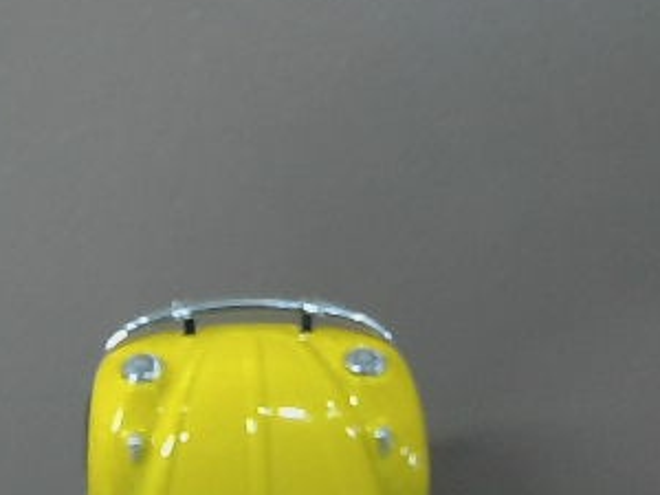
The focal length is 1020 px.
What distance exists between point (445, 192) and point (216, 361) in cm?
10.0

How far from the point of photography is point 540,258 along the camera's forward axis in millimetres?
222

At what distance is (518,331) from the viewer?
0.219m

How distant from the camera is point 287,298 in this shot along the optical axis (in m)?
0.214

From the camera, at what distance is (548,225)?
0.732 feet

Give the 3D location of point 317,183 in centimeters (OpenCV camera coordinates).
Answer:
(-0.3, -1.4, 21.8)

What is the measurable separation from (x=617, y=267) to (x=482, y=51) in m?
0.053

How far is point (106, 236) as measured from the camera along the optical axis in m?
0.211

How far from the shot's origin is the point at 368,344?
5.73 inches

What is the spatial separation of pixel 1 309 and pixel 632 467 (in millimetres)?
130

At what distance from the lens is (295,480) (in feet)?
0.416

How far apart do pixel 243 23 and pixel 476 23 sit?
0.051m

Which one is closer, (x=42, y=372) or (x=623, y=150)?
(x=42, y=372)

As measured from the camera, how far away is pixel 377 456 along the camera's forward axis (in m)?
0.135

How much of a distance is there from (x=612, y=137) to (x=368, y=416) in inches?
4.55

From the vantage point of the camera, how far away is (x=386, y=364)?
143 mm

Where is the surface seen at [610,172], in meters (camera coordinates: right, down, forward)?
(0.059, -0.016, 0.226)

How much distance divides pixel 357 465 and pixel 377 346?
0.071 ft

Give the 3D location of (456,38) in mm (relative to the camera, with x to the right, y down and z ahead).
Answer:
(28, -46, 227)
